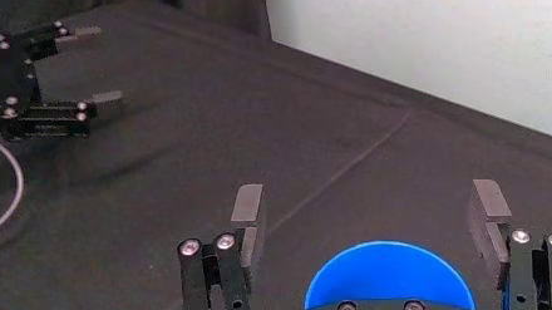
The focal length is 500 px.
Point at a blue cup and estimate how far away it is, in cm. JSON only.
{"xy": [389, 275], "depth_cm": 21.9}
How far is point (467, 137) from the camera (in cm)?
43.6
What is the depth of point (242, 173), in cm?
40.9
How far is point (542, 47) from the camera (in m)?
0.677
